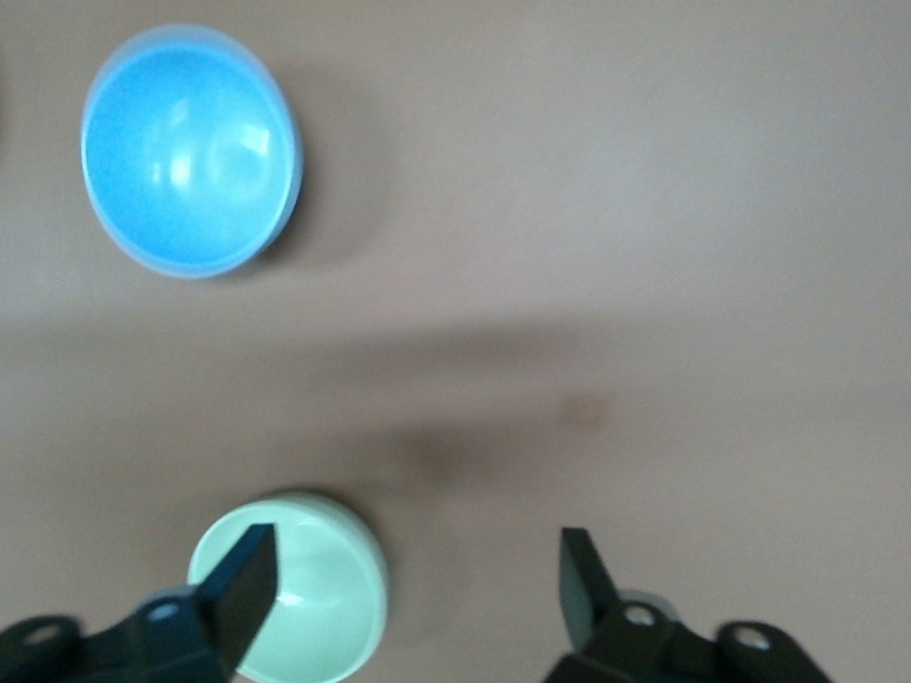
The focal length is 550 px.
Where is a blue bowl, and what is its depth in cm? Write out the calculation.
Location: (194, 152)
Endpoints: (92, 202), (283, 98)
Size in pixels = √((283 − 92)² + (202 − 98)²) = 217 px
True size ≈ 12.8 cm
Distance = focal length × true size / size in pixels = 550 × 12.8 / 217 = 32.4 cm
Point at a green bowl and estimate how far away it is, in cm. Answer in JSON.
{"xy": [320, 632], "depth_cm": 37.5}
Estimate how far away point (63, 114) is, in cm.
38.2
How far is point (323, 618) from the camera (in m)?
0.380
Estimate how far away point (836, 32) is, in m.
0.313
